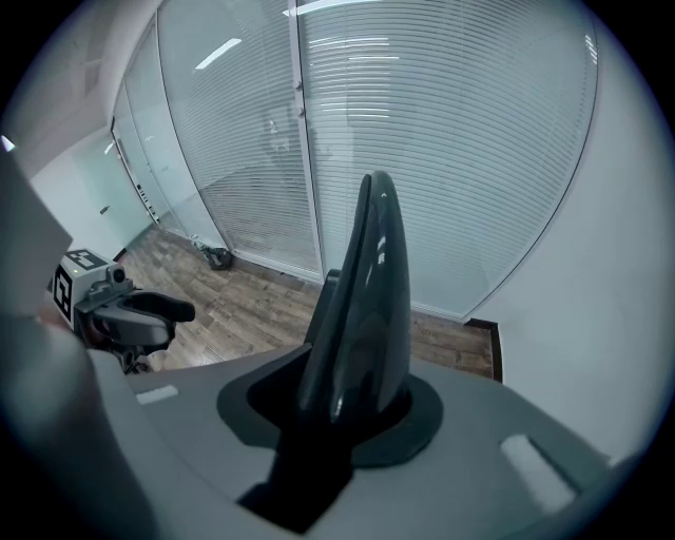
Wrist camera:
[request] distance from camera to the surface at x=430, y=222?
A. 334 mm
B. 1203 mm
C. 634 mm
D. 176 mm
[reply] C.
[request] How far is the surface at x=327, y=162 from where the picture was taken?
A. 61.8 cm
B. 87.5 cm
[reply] A.
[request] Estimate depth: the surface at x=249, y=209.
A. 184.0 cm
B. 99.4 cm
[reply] B.
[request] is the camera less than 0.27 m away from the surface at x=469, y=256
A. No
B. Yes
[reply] A.
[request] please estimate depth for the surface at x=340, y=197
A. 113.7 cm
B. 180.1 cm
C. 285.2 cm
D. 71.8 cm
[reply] D.
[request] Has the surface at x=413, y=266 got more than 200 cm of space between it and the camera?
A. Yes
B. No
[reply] B.
